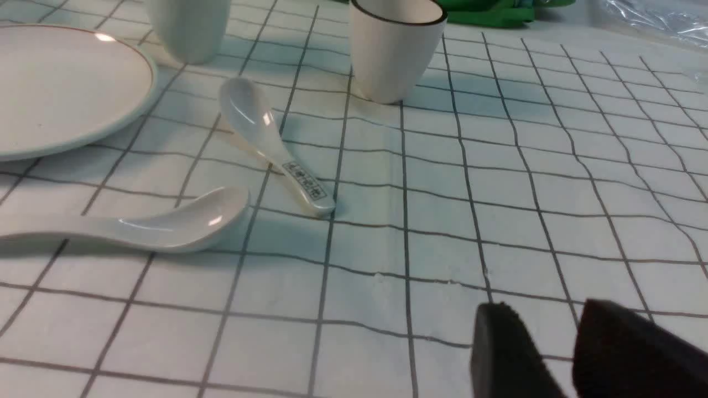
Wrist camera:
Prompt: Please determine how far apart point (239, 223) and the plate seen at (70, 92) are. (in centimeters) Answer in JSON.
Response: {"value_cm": 18.4}

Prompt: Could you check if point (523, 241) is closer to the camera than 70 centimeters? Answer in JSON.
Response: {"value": true}

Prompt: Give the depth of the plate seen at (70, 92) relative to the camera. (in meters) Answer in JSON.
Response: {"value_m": 0.366}

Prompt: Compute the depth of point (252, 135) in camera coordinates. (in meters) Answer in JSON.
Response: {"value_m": 0.360}

